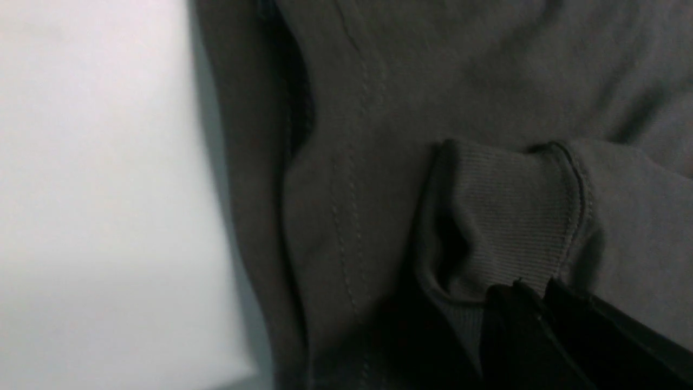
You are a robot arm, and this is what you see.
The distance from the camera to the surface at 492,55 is 15.2 cm.
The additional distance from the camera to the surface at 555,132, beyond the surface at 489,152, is 2.8 cm.
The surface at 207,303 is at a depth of 11.2 cm.
